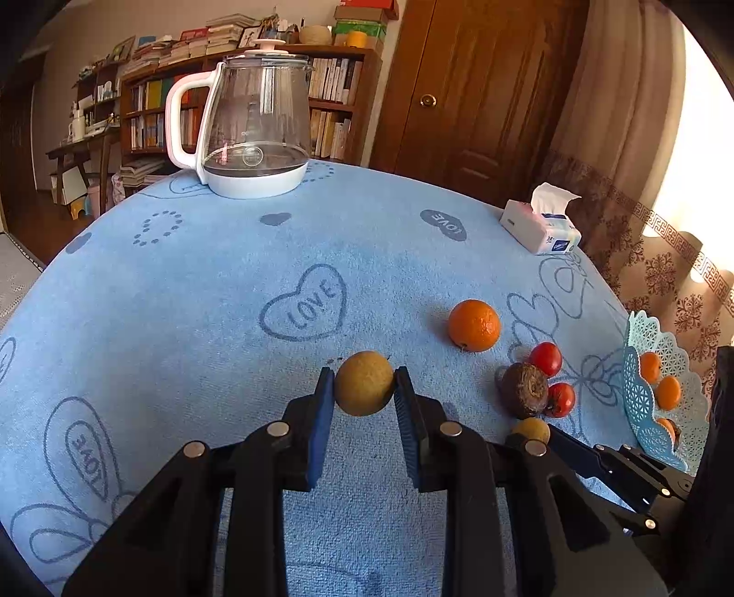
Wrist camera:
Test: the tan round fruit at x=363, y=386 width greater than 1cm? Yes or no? yes
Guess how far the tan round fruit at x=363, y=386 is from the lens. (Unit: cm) 10.8cm
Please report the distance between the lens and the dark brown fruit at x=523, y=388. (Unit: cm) 15.9cm
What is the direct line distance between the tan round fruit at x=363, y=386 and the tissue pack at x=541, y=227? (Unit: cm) 37.1cm
